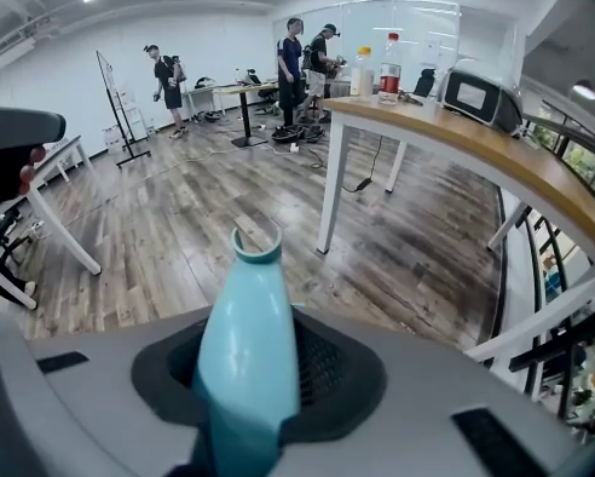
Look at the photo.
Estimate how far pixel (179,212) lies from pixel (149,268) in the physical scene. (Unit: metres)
Around 0.5 meters
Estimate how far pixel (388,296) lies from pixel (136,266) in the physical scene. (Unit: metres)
Around 1.5 meters
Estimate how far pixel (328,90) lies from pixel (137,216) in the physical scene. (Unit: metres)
Around 3.8 meters
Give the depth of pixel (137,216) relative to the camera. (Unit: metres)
Around 1.2 meters
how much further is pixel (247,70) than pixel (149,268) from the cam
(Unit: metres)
Around 2.6 meters
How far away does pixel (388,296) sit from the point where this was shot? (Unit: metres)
Around 0.9 meters
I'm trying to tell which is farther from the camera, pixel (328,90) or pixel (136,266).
Pixel (328,90)
